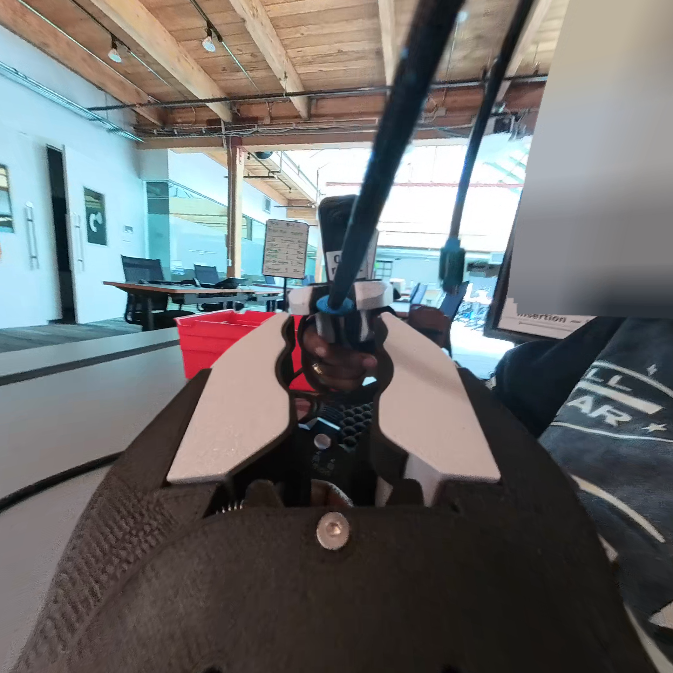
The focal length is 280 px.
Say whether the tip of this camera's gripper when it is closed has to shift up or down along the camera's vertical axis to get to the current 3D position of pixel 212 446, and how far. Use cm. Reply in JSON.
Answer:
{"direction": "down", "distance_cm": 3.6}

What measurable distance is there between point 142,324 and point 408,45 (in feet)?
9.689

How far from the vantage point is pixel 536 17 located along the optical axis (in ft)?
7.653

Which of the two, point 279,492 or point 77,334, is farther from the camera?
point 77,334

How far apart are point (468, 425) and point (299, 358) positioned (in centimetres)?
37.8

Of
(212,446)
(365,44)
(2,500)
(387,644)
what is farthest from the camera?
(365,44)

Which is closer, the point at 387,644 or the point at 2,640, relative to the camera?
the point at 387,644

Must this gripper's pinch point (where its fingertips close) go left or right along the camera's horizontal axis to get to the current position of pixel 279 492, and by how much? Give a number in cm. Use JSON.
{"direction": "left", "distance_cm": 4.1}

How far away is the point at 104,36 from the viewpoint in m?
3.257

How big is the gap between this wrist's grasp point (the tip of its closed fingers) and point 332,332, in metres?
0.055

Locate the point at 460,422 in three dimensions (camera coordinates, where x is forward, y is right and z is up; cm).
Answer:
(7.4, 3.2, -2.2)

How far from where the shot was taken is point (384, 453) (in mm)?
71

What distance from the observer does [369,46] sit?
3.095 m

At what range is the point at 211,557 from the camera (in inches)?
1.81

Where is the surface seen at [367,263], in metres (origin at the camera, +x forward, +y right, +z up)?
(0.288, 0.032, 0.074)

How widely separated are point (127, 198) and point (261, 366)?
6382 mm

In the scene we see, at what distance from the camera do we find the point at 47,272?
3874 mm

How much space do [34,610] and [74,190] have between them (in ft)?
18.462

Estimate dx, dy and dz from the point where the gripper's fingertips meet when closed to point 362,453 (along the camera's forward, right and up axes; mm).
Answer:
(121, 25, -120)

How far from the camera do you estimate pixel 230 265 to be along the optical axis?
481.5 centimetres

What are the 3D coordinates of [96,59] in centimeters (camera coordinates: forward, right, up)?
(359.6, -305.1, 353.3)

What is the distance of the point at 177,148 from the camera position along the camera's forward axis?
4.729 m

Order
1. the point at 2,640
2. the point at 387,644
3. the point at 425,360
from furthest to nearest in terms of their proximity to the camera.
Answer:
the point at 2,640, the point at 425,360, the point at 387,644

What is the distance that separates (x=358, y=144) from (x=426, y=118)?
0.939 meters

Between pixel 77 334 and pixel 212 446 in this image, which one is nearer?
pixel 212 446

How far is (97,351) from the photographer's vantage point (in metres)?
0.589

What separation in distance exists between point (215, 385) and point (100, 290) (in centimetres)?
574.0
